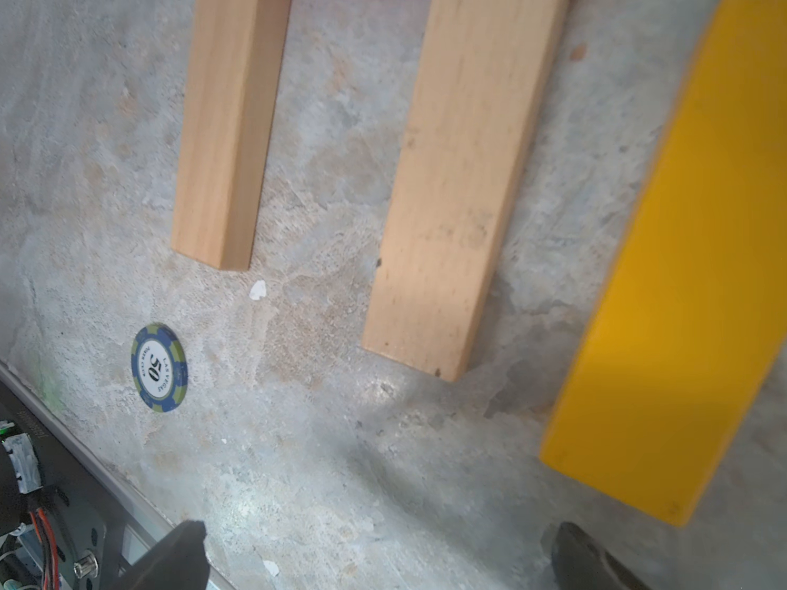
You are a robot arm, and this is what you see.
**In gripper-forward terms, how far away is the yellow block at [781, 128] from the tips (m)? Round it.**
Around 0.01 metres to go.

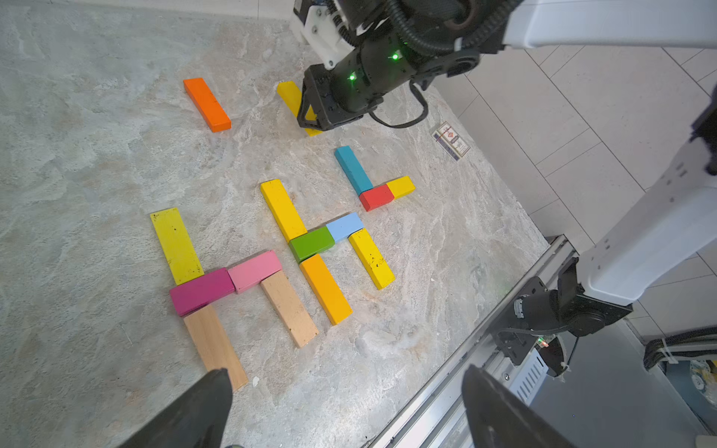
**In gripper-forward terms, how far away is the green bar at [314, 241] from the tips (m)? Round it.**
Around 0.25 metres to go.

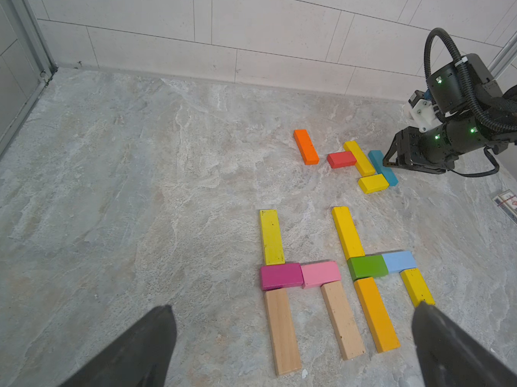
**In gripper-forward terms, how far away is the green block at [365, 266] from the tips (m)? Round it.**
Around 0.23 metres to go.

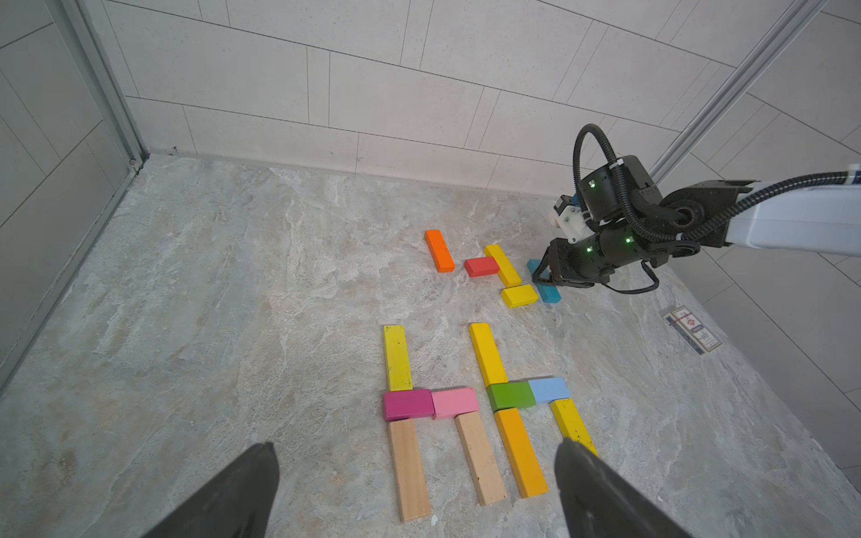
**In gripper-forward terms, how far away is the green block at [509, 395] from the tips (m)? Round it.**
Around 0.23 metres to go.

